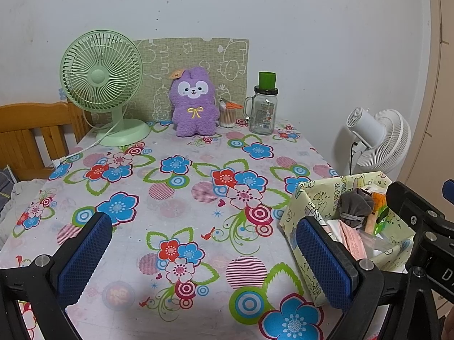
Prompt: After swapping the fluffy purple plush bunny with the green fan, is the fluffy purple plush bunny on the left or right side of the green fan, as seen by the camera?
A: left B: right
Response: A: left

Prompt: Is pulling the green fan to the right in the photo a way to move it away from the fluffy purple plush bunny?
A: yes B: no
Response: B: no

